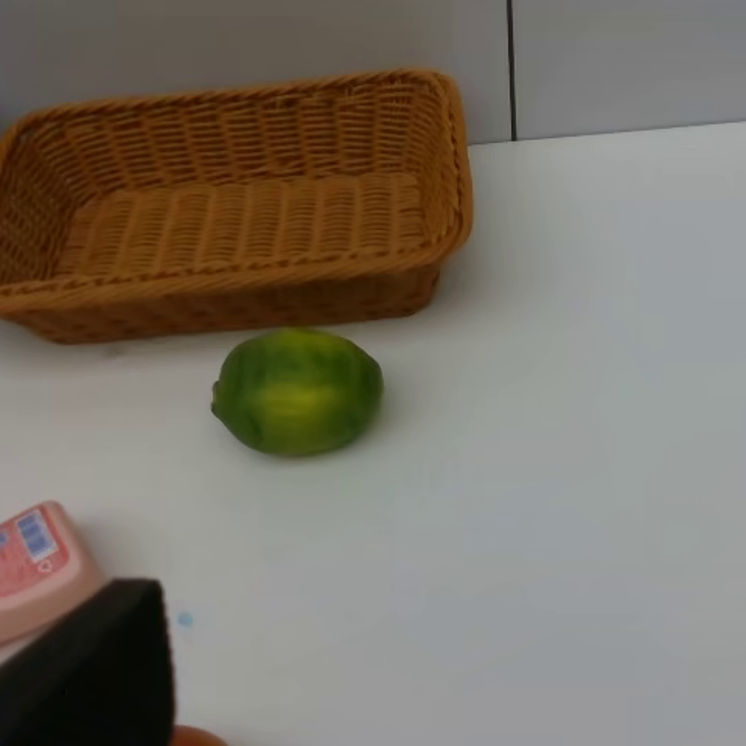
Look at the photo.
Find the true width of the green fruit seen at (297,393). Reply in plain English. The breadth of the green fruit seen at (297,393) is about 84 millimeters.
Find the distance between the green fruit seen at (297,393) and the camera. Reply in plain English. The green fruit seen at (297,393) is at a depth of 453 millimeters.
